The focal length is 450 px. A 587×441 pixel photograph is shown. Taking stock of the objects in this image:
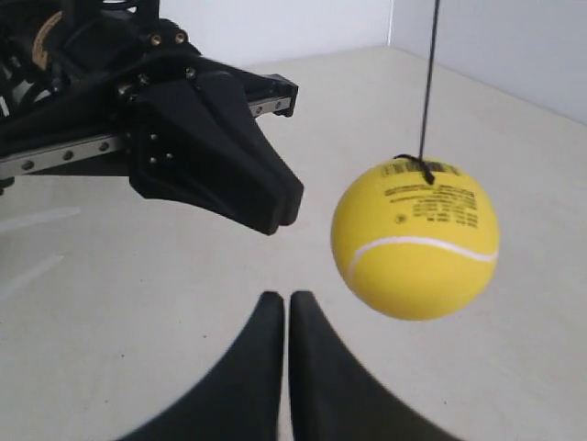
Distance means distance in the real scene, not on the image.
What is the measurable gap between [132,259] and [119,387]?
0.124 metres

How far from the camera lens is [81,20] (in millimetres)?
172

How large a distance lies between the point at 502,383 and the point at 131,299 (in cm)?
25.3

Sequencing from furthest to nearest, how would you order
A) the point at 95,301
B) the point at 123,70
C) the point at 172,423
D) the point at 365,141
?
1. the point at 365,141
2. the point at 95,301
3. the point at 123,70
4. the point at 172,423

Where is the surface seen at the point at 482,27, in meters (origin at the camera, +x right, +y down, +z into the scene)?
(0.285, -0.260, 0.683)

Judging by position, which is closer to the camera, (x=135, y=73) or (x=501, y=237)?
(x=135, y=73)

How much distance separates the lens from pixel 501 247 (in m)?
0.372

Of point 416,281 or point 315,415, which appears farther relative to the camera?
point 416,281

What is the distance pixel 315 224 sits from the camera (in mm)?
408

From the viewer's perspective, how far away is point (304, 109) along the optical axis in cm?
65.7

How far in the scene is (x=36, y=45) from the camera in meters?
0.190

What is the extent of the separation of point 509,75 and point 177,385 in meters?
0.621

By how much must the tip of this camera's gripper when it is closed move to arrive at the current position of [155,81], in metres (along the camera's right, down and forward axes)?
(-0.049, -0.076, 0.045)

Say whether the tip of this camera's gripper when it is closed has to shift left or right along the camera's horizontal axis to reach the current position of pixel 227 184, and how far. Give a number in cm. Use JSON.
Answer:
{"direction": "left", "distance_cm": 2.2}

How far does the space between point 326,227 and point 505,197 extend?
0.590 feet

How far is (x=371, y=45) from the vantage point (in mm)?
912

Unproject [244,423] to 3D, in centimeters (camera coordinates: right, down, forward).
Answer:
(-0.6, 3.0, 6.2)

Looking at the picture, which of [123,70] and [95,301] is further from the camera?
[95,301]

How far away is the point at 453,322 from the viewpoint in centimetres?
30.6

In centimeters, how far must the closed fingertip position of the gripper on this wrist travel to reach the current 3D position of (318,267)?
24.0

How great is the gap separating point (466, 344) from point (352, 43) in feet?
2.376

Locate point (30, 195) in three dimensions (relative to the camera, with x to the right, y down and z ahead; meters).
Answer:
(-0.270, -0.006, 0.471)

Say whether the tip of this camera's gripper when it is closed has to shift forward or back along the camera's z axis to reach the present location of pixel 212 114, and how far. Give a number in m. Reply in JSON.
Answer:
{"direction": "forward", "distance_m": 0.041}

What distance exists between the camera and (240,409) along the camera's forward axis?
0.066m

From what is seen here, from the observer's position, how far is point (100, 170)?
0.170 metres

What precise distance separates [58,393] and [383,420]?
0.270m

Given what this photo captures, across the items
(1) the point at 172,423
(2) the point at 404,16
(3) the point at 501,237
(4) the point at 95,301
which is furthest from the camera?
(2) the point at 404,16
